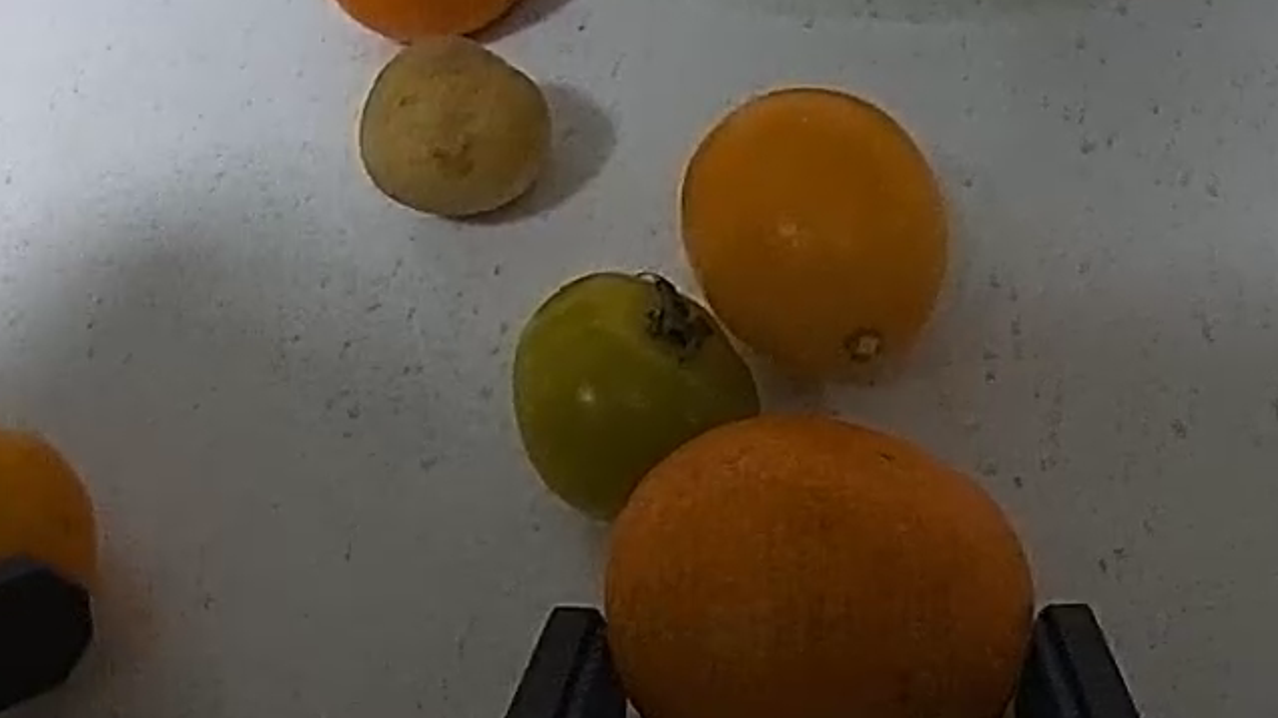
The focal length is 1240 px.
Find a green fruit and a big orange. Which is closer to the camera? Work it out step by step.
Green fruit: pixel (626, 370), depth ≈ 13.2 cm
Big orange: pixel (817, 606), depth ≈ 9.9 cm
Comparison: 9.9 < 13.2
Closer: big orange
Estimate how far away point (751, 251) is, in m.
0.142
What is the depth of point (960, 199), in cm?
17.4
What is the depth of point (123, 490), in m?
0.158
